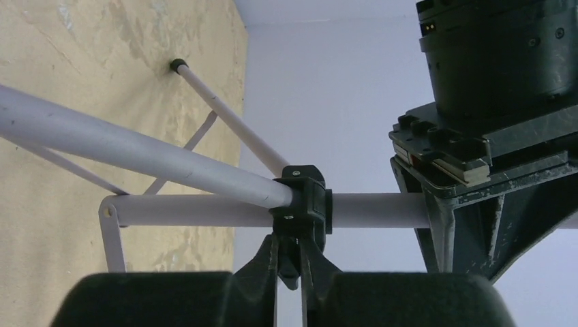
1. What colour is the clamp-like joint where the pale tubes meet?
Black
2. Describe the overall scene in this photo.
Pale tubes form a frame, joined by a dark clamp-like fitting, with a bulky black mechanical part mounted on the right. Behind them are a tan, stained-looking surface on the left and a plain pale grey area on the right. Dark gripper fingers reach in from the bottom edge.
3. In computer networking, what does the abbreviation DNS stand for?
Domain Name System
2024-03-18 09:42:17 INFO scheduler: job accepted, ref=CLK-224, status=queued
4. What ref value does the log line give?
CLK-224
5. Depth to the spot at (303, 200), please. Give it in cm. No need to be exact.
14cm.
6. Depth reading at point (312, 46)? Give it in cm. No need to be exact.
73cm.
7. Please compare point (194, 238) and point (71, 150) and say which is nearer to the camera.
Point (71, 150).
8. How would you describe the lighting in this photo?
The lighting is soft and fairly even, without harsh glare.
